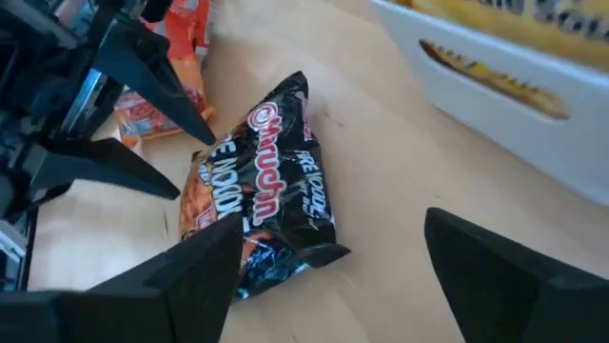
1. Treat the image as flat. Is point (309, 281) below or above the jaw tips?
Below
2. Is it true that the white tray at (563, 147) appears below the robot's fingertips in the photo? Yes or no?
No
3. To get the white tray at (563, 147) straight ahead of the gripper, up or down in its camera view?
Up
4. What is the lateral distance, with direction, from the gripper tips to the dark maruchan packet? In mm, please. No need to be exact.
Left 38 mm
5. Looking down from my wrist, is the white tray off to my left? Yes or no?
No
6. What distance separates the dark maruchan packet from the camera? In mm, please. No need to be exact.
181 mm
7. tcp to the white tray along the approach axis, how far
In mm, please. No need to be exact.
6 mm
